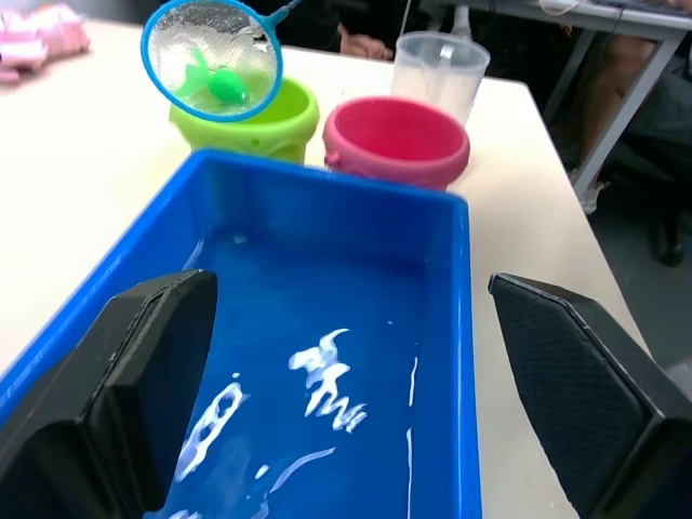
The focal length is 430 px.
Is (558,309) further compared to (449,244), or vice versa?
(449,244)

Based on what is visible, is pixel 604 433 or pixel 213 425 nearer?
pixel 604 433

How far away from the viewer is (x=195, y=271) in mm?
90

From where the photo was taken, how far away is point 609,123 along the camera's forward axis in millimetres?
1137

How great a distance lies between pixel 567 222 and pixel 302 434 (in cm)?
32.0

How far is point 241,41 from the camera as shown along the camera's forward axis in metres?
0.227

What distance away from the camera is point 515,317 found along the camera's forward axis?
3.44 inches

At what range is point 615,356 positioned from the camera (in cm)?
6.1

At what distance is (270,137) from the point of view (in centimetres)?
26.9

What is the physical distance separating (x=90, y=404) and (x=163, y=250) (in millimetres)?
211

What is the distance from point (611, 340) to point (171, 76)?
23.9 cm

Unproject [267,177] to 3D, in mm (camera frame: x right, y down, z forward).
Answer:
(-47, -55, 274)

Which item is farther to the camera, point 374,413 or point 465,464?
point 374,413

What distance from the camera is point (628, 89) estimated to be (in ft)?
3.519

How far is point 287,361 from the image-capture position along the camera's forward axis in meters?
0.238

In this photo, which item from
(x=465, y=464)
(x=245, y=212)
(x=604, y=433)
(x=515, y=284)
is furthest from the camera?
(x=245, y=212)

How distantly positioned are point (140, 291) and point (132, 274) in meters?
0.163

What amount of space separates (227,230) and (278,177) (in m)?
0.062

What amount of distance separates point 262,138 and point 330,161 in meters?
0.047

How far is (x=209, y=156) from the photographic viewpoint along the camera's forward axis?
0.852 feet

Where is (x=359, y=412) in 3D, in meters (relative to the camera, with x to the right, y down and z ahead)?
(0.009, 0.076, 0.218)

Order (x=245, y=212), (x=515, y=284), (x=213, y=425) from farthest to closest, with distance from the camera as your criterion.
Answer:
(x=245, y=212) → (x=213, y=425) → (x=515, y=284)

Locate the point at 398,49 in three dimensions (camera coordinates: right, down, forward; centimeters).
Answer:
(5.3, -19.8, 38.7)
